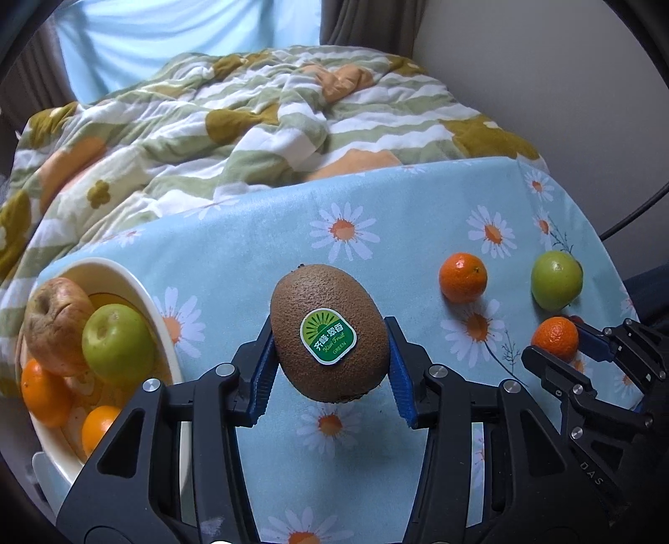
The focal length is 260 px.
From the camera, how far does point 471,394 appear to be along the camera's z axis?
0.217ft

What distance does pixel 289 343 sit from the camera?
0.094 metres

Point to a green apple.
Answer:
[117,343]

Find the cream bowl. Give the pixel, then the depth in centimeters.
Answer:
(162,330), 11.8 centimeters

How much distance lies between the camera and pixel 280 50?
747 millimetres

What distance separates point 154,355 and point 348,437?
5.02 inches

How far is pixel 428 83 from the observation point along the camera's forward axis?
67.1 cm

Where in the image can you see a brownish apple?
(54,322)

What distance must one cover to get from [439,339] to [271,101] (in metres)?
0.652

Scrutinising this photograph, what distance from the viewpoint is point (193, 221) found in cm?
19.3

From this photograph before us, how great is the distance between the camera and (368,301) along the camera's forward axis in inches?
4.17

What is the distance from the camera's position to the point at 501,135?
0.429 m

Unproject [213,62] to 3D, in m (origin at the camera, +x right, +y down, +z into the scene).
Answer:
(-0.439, -0.714, 0.675)

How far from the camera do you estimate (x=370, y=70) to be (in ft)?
2.157

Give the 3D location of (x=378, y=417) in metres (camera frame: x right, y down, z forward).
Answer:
(0.029, 0.102, 0.138)

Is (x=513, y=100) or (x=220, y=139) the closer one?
(x=220, y=139)

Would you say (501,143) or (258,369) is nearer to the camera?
(258,369)

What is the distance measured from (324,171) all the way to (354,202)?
266 millimetres

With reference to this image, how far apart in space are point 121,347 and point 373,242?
0.185m

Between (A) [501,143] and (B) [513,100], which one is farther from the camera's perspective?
(B) [513,100]

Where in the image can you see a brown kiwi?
[330,330]
